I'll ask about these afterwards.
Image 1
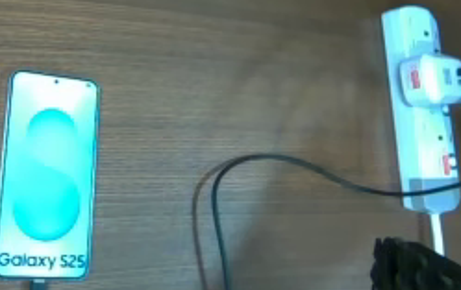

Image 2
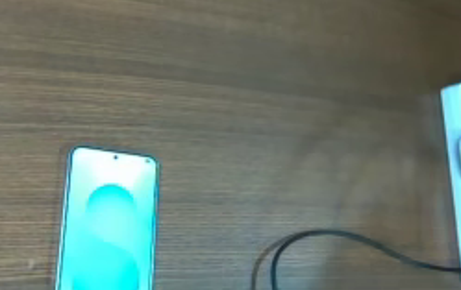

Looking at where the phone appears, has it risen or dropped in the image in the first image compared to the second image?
risen
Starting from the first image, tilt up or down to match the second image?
up
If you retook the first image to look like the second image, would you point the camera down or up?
up
